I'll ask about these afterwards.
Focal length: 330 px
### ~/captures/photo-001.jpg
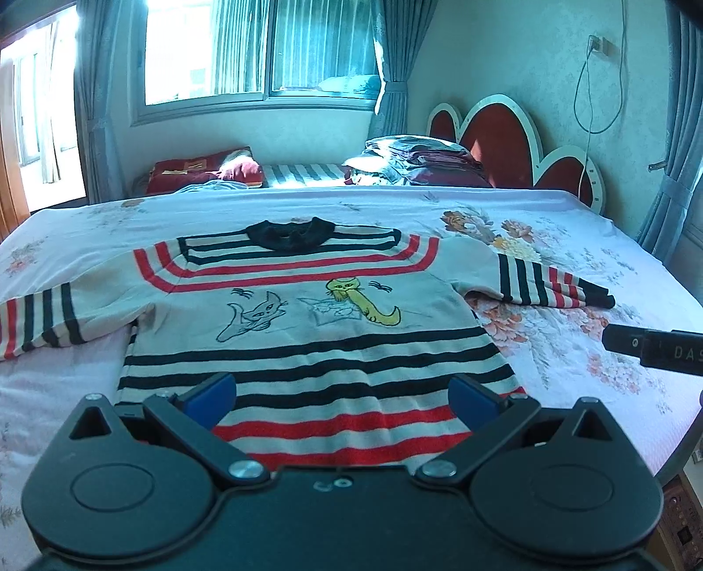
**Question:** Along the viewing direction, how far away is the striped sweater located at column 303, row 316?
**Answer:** Estimated at 0.400 meters.

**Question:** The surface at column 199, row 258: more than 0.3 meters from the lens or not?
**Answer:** yes

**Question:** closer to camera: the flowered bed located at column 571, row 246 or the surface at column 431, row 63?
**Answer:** Should be the flowered bed located at column 571, row 246.

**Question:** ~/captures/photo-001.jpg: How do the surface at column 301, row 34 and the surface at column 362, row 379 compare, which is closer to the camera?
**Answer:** That would be the surface at column 362, row 379.

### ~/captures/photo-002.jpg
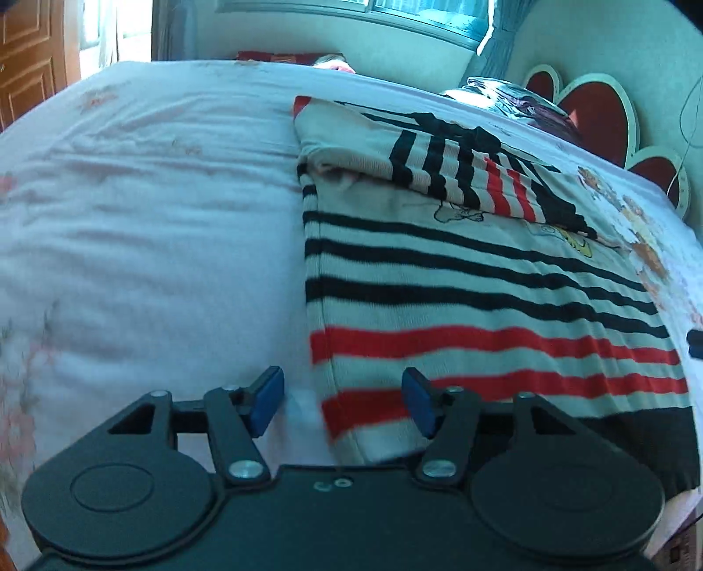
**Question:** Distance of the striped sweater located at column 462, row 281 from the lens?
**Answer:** The camera is 0.221 meters from the striped sweater located at column 462, row 281.

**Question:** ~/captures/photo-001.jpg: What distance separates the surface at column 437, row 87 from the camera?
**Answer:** It's roughly 1.882 meters from the lens.

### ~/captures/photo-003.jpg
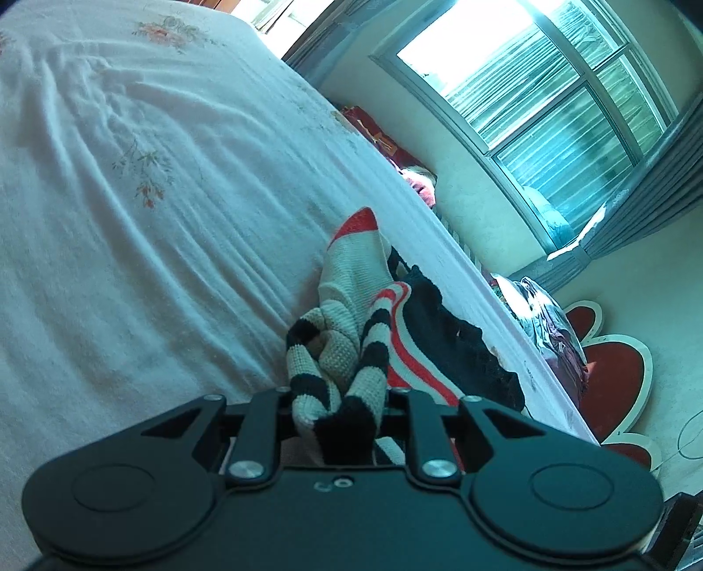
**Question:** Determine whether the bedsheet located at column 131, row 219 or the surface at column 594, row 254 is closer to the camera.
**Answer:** The bedsheet located at column 131, row 219 is closer.

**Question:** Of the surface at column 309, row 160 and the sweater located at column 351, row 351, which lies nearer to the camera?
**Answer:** The sweater located at column 351, row 351 is closer to the camera.

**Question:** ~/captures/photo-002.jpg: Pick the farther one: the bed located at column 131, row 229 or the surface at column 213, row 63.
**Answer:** The surface at column 213, row 63, by depth.

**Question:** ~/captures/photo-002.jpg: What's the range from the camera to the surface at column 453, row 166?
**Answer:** It's about 0.324 meters away.

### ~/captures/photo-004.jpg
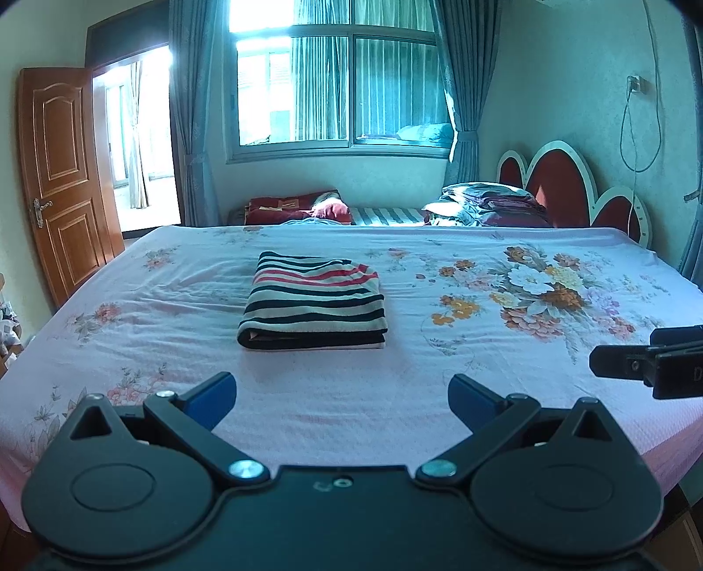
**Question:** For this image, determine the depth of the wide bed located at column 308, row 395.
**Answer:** That's 0.392 meters.

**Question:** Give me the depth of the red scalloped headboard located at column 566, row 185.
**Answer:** The camera is 1.465 meters from the red scalloped headboard located at column 566, row 185.

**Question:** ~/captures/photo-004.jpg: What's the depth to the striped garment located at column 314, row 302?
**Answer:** It's roughly 0.507 meters from the lens.

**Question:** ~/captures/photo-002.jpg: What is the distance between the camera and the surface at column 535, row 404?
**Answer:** I'd estimate 0.083 meters.

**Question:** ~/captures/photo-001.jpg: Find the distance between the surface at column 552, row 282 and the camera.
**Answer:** Depth: 0.509 meters.

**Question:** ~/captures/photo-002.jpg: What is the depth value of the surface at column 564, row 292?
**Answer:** Close to 0.244 meters.

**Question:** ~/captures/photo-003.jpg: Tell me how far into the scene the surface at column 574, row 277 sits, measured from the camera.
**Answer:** It's 1.719 meters away.

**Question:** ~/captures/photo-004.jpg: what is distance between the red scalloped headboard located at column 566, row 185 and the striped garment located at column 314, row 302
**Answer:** Around 1.746 meters, point to point.

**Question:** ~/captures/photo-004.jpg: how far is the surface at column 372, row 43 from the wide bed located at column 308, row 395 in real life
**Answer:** 2.413 meters

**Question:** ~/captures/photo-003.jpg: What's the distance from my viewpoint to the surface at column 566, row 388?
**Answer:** 1.036 meters.

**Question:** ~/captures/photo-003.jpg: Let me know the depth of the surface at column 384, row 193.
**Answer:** Looks like 0.423 meters.

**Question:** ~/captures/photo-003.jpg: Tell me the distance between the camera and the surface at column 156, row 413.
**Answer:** It's 0.108 meters away.

